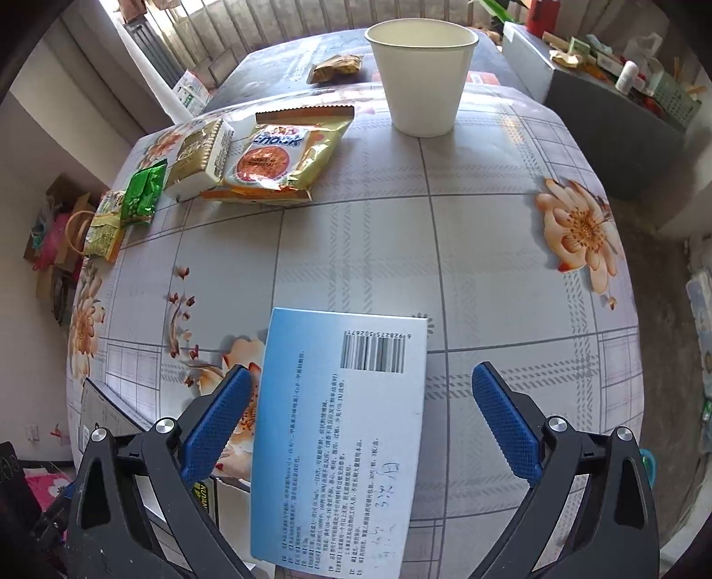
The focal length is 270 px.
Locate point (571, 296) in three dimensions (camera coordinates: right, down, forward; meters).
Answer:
(0.120, 0.002, 0.124)

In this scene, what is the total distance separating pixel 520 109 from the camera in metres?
0.17

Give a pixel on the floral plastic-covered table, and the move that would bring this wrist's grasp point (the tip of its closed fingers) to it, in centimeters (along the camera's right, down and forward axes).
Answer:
[490,250], offset (7.0, -6.0, 1.1)

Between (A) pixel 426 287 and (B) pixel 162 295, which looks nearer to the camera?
(A) pixel 426 287

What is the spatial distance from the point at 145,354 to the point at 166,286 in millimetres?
55

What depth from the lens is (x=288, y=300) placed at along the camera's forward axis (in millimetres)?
148

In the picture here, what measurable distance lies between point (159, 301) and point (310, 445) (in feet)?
0.54

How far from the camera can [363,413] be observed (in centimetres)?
9.0

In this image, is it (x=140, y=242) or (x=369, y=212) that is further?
(x=140, y=242)

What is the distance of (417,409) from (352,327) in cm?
3.8

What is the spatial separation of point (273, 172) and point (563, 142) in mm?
231

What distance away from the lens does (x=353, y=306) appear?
14.2 cm

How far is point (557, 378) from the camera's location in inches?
4.44

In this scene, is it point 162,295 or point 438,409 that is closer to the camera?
point 438,409

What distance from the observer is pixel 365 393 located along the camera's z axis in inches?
3.62

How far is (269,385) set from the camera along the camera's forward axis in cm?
9.6

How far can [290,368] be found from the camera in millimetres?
97

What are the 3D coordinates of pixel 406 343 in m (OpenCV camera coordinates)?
(0.015, 0.018, 0.097)
